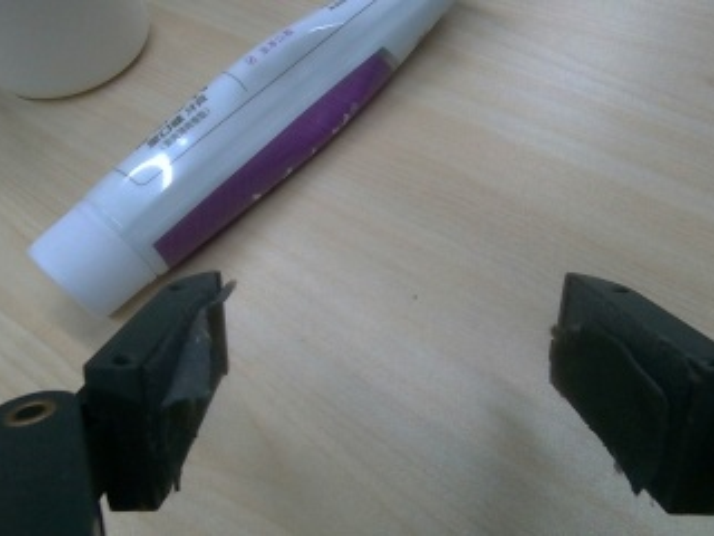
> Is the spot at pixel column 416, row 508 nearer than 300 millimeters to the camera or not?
yes
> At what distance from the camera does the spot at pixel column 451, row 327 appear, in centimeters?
The spot at pixel column 451, row 327 sits about 13.7 centimeters away.
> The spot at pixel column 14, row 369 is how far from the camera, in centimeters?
It's 13.7 centimeters away.
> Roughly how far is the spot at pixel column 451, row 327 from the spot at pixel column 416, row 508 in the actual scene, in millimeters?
Roughly 48 millimeters in a straight line.
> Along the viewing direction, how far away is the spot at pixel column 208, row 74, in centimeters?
Roughly 19.6 centimeters.
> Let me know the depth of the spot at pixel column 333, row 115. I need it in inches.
6.4 inches or so.
